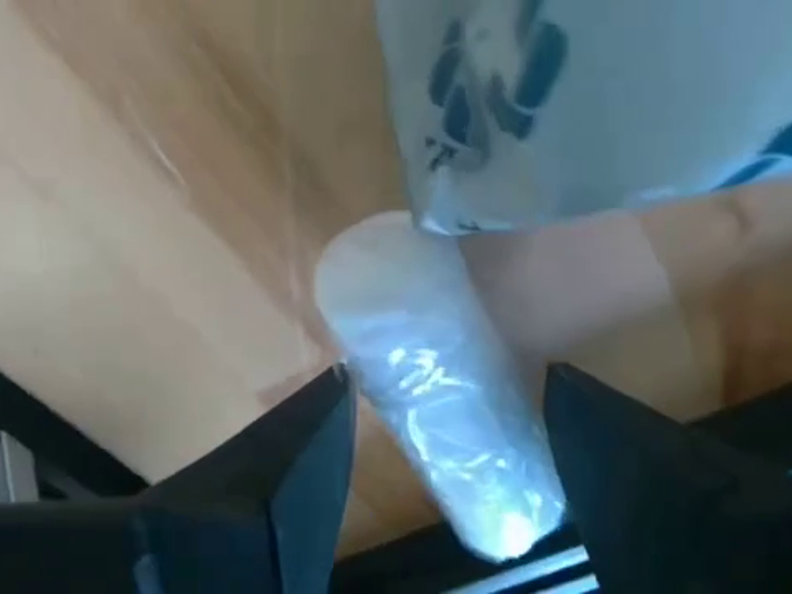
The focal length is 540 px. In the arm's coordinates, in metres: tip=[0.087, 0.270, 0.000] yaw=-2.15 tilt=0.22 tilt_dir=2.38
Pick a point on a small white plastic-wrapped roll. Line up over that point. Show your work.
Small white plastic-wrapped roll: at (429, 360)
Where the gripper would land: (462, 388)
Gap right in the image ≈ -0.007 m
Gap up in the image ≈ 0.009 m
Image right, in the arm's axes = (cos(yaw), sin(yaw)) = (cos(-2.15), sin(-2.15)) = (-0.547, -0.837)
Image up, in the arm's axes = (-sin(yaw), cos(yaw)) = (0.837, -0.547)
Move = gap right × image right + gap up × image up = -0.007 × (-0.547, -0.837) + 0.009 × (0.837, -0.547) = (0.011, 0.001) m
Target = tip + move = (0.087, 0.270) + (0.011, 0.001) = (0.098, 0.271) m
Distance to move = √(0.011² + 0.001²) = 0.011 m
Lined up before the move (within 0.02 m)? 0.011 < 0.02, so yes
